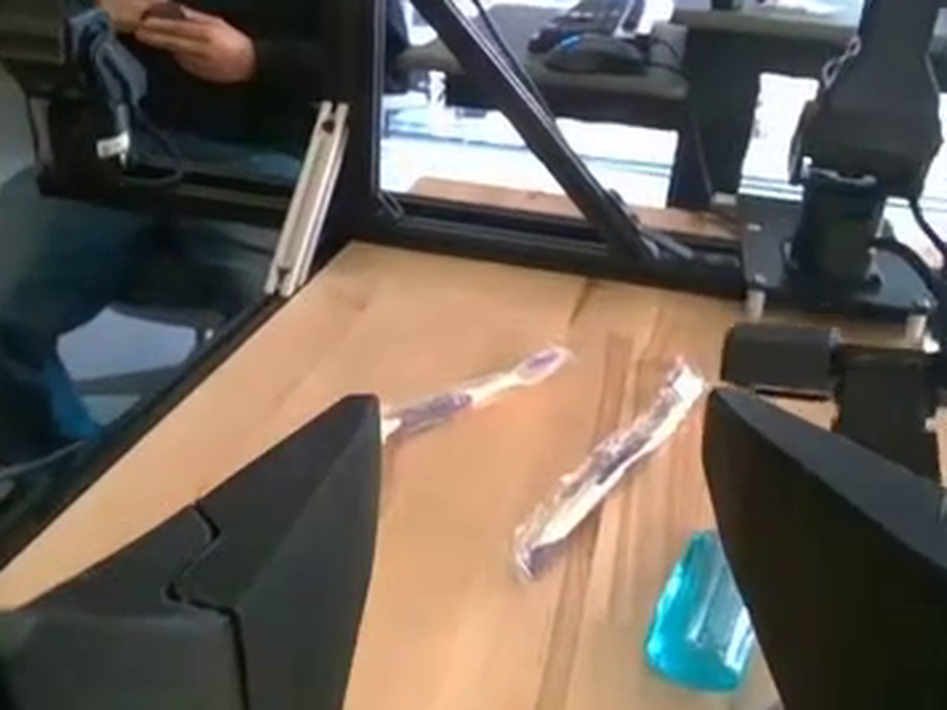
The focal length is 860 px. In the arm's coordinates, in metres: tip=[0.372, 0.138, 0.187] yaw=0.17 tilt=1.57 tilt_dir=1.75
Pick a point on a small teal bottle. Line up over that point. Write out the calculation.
Small teal bottle: at (703, 623)
Where the gripper would land: below the picture
Error right in the picture ≈ 0.078 m
Error up in the picture ≈ 0.155 m
Picture right, in the arm's axes = (cos(yaw), sin(yaw)) = (cos(0.17), sin(0.17)) = (0.986, 0.169)
Picture up, in the arm's axes = (-sin(yaw), cos(yaw)) = (-0.169, 0.986)
Move = error right * picture right + error up * picture up = 0.078 * (0.986, 0.169) + 0.155 * (-0.169, 0.986) = (0.051, 0.166) m
Target = tip + move = (0.372, 0.138) + (0.051, 0.166) = (0.423, 0.304) m
Distance to move = sqrt(0.051^2 + 0.166^2) = 0.174 m
Already lined up (within 0.02 m)? 0.174 >= 0.02, so no
